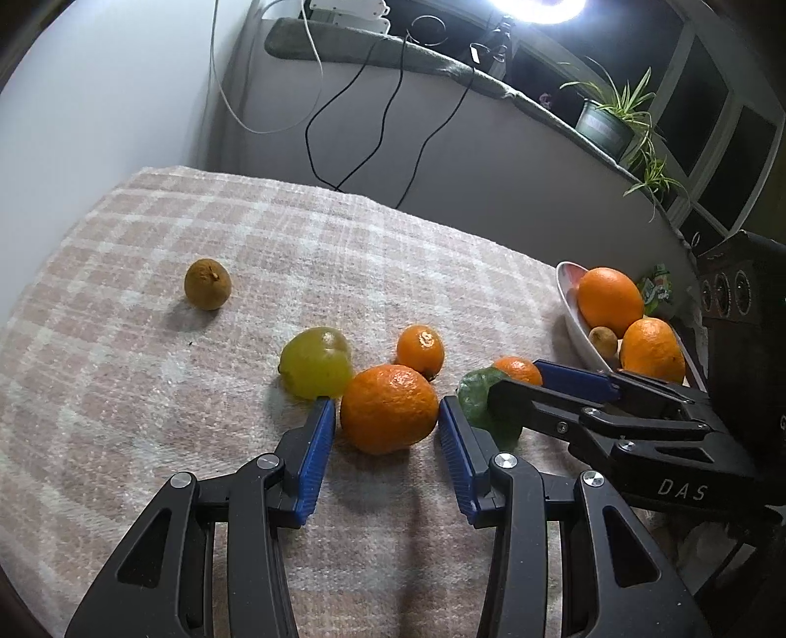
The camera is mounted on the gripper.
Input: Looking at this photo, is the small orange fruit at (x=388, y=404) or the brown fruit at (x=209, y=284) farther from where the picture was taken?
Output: brown fruit
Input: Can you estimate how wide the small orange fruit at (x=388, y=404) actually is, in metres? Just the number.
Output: 0.04
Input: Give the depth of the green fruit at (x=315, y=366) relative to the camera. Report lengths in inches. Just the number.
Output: 5
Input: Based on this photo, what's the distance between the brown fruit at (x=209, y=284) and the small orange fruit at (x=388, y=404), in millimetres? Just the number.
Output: 102
